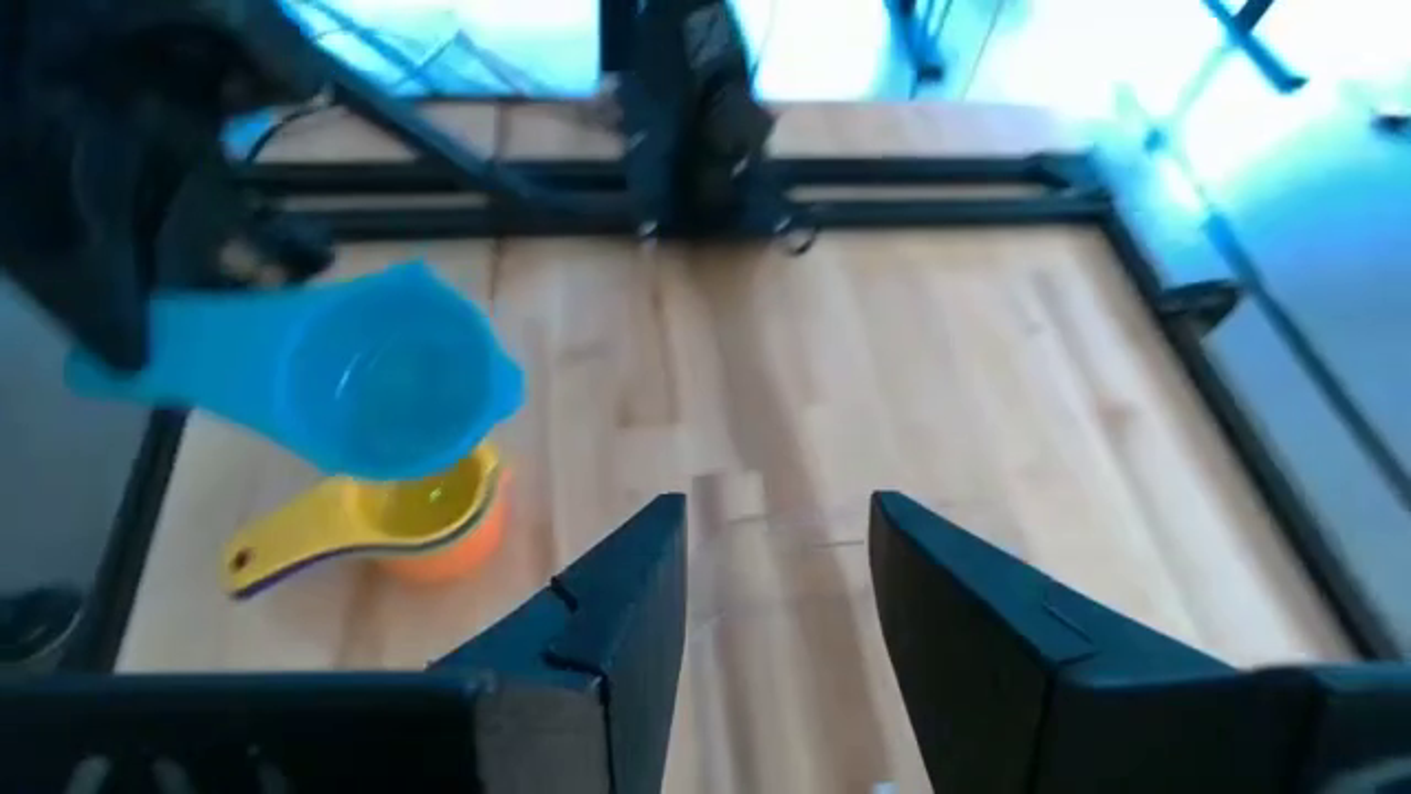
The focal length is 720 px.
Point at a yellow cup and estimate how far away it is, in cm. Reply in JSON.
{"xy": [424, 526], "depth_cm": 39.2}
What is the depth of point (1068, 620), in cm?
6.7
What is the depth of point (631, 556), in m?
0.081
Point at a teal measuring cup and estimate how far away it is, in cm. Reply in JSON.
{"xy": [360, 367], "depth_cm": 22.6}
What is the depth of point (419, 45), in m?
0.681
